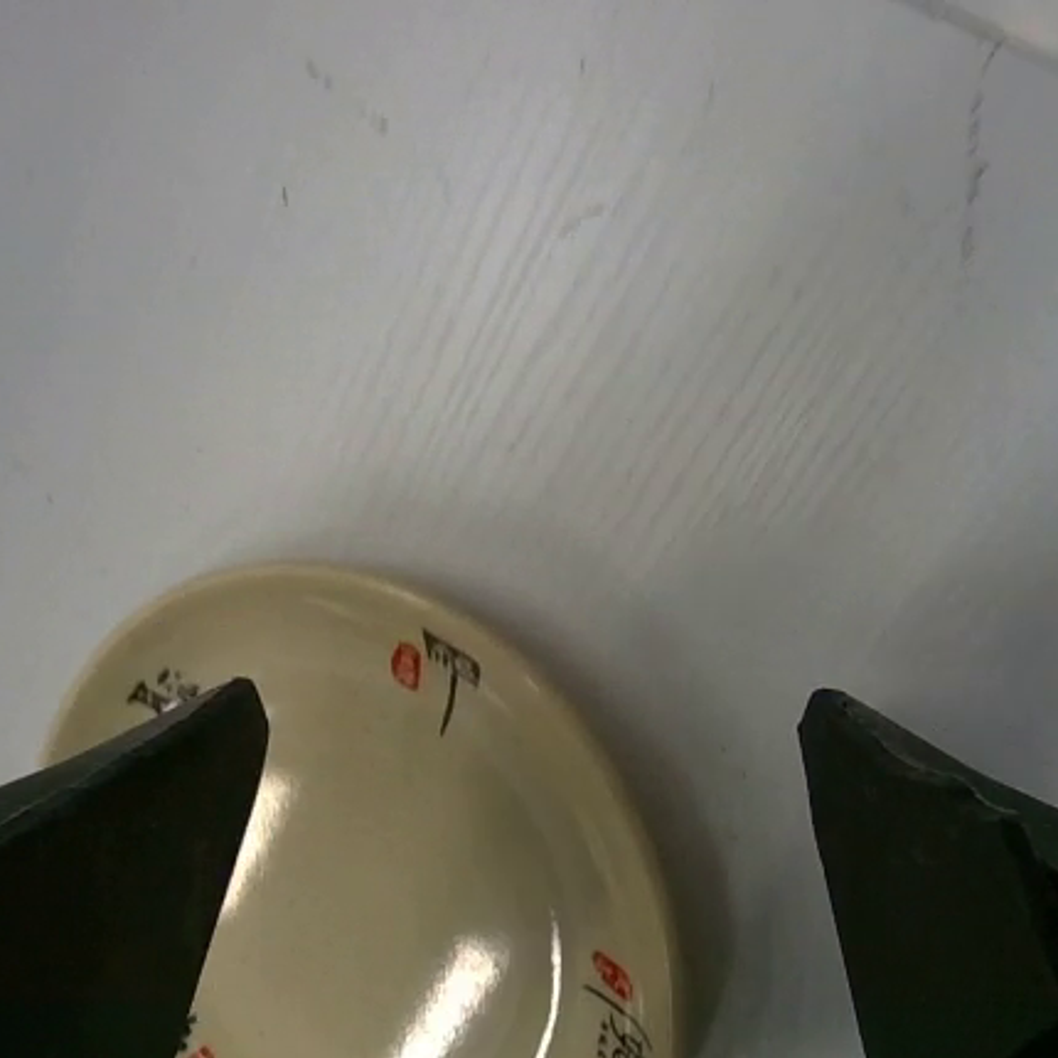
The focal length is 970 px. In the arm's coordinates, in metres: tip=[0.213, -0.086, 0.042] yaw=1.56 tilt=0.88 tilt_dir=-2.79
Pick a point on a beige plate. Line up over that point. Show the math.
Beige plate: at (436, 985)
Where the gripper would land: (578, 693)
Gap right in the image ≈ -0.032 m
Gap up in the image ≈ -0.062 m
Image right, in the arm's axes = (cos(yaw), sin(yaw)) = (cos(1.56), sin(1.56)) = (0.011, 1.000)
Image up, in the arm's axes = (-sin(yaw), cos(yaw)) = (-1.000, 0.011)
Move = gap right × image right + gap up × image up = -0.032 × (0.011, 1.000) + (-0.062) × (-1.000, 0.011) = (0.062, -0.033) m
Target = tip + move = (0.213, -0.086) + (0.062, -0.033) = (0.275, -0.119) m
Length of the move = √(0.062² + (-0.033)²) = 0.070 m
Lined up already (within 0.02 m)? 0.070 ≥ 0.02, so no
